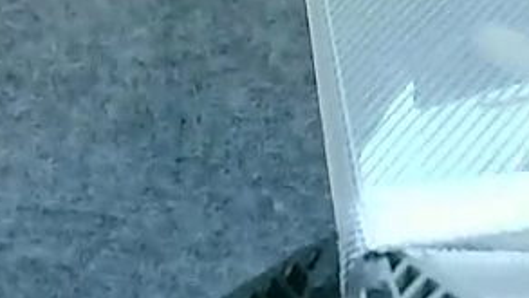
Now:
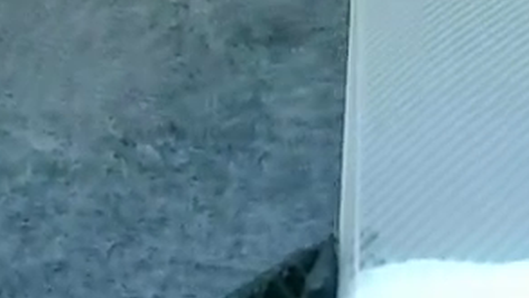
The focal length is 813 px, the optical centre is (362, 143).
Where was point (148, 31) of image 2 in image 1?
out of view
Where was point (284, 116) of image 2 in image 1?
[127, 59]
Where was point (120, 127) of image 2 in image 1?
out of view
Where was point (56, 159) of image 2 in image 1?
out of view
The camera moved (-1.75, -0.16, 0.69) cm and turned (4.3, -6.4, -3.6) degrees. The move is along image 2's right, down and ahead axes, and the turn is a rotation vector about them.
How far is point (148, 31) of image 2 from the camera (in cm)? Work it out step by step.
In image 1: out of view, so can't triangulate
Depth by eye: about 24.9 cm
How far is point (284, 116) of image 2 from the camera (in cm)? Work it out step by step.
In image 1: (127, 59)
Lens distortion: small
Without the rotation = (127, 59) rotated by (-4.3, 6.4, 3.6) degrees = (227, 110)
Parallax in x = 227 - 284 = -57 px
Pixels from centre = 227 - 362 = -135 px
Depth = (focal length * move right - pixels from centre * move ahead) / parallax = (813 * (-1.75) - (-135) * 0.69) / (-57) = (-1422.75 - (-93.15)) / (-57) = -1329.6 / (-57) = 23.3 cm
